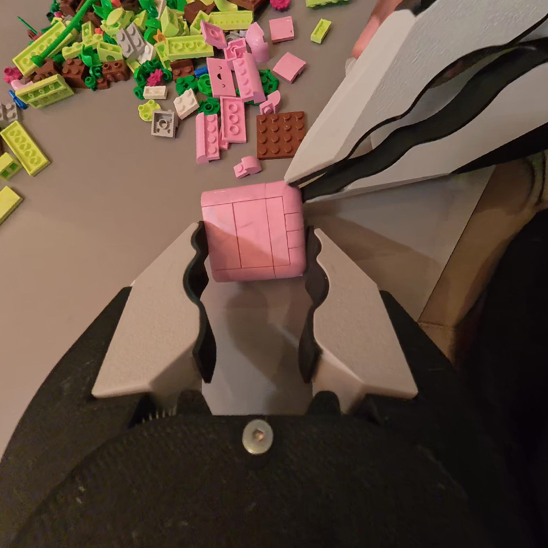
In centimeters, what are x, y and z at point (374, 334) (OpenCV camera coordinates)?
(2.9, 1.7, 7.9)

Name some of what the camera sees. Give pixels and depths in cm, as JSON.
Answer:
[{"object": "brown square plate", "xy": [279, 134], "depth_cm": 16.6}, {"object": "grey table", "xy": [70, 268], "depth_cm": 16.3}]

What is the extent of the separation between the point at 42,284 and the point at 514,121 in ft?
0.844

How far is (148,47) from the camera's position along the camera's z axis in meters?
0.171

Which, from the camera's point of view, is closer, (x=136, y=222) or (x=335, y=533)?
(x=335, y=533)

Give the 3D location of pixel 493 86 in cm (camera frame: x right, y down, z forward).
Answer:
(7.9, -6.8, 9.4)

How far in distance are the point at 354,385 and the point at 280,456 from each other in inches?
1.01

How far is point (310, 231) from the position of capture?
13.1cm

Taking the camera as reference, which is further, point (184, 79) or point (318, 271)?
point (184, 79)

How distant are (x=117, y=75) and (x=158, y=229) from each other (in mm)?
125

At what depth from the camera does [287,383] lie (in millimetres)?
146

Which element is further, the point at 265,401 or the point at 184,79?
the point at 184,79

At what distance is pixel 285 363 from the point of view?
0.486 ft

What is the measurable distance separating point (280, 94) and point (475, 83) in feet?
0.379

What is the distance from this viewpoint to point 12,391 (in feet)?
0.503

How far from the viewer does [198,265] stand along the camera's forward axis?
0.104m

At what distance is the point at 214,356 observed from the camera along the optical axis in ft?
0.449

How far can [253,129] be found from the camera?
171 mm
